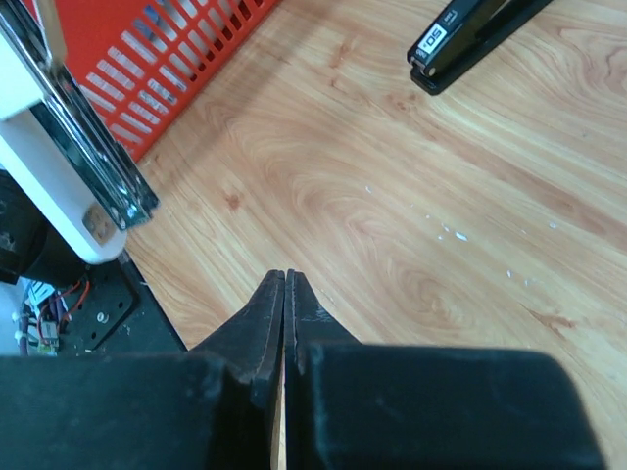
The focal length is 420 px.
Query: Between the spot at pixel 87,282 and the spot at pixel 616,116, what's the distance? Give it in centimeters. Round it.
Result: 46 cm
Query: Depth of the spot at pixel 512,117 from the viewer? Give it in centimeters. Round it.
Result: 31 cm
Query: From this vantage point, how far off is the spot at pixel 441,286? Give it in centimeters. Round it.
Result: 29 cm
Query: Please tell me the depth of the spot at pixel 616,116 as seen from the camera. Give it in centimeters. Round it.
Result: 28 cm
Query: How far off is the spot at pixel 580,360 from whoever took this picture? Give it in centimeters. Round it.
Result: 24 cm
